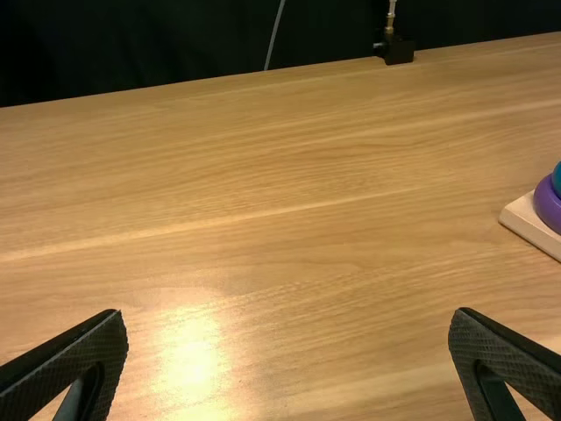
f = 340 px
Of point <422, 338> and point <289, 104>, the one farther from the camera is point <289, 104>.
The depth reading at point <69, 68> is 65.5 centimeters.
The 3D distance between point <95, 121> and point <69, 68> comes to 27.0 centimeters.
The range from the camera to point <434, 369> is 20.1 centimeters.
